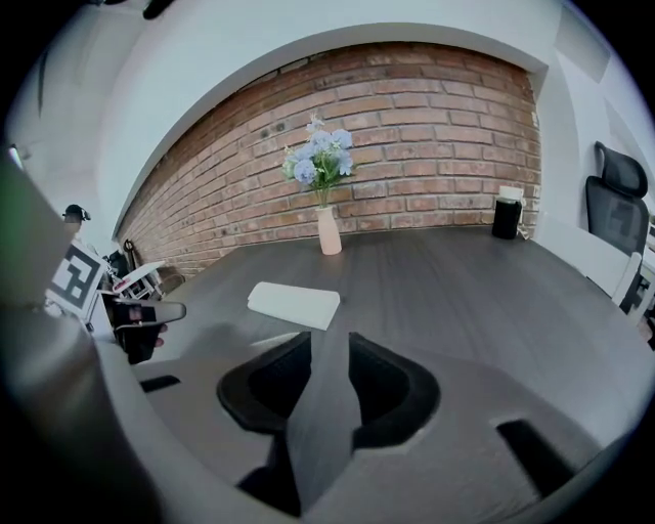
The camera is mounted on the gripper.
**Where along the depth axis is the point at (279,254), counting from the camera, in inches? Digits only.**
20.3

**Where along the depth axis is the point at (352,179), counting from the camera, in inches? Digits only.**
19.5

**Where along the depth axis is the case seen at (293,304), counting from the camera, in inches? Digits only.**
9.0

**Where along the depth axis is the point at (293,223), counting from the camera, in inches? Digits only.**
24.3

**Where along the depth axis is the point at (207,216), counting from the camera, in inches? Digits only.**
28.0

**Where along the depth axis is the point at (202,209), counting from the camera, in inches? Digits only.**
27.5

